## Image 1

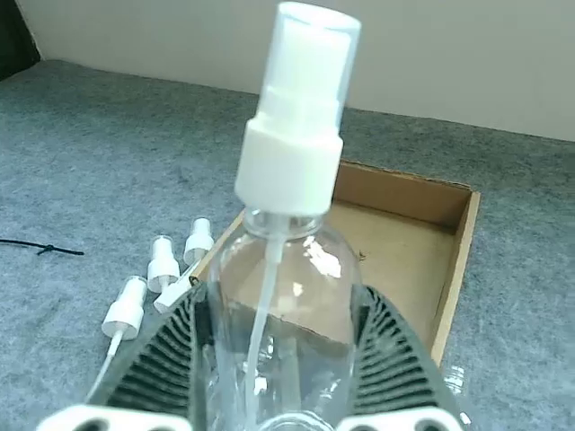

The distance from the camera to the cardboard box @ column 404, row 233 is 324 millimetres.
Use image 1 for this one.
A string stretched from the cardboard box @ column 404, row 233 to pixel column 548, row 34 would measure 223 millimetres.
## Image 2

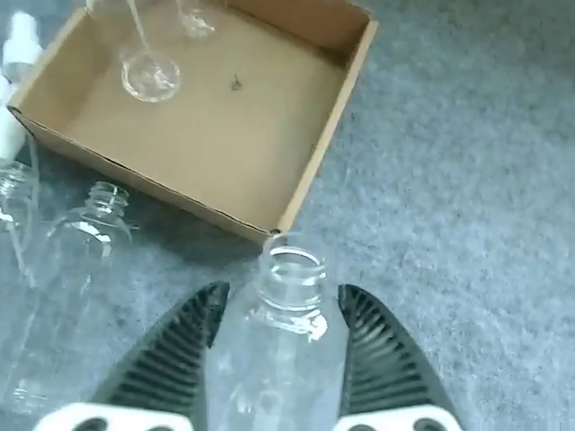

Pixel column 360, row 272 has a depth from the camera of 246 millimetres.
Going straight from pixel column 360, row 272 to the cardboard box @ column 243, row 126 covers 119 millimetres.
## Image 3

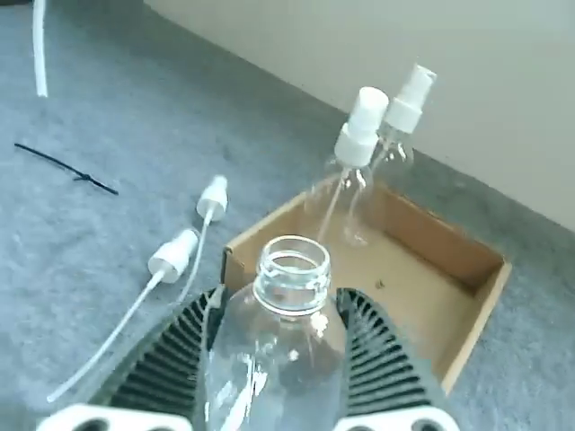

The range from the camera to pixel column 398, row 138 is 283 millimetres.
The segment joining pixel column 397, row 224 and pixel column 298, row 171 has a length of 116 millimetres.
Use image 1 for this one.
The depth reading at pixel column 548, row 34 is 356 millimetres.
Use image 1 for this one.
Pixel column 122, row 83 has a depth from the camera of 577 millimetres.
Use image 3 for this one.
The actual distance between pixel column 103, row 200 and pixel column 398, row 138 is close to 233 millimetres.
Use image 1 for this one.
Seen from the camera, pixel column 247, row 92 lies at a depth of 537 millimetres.
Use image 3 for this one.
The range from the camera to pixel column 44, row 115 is 391 millimetres.
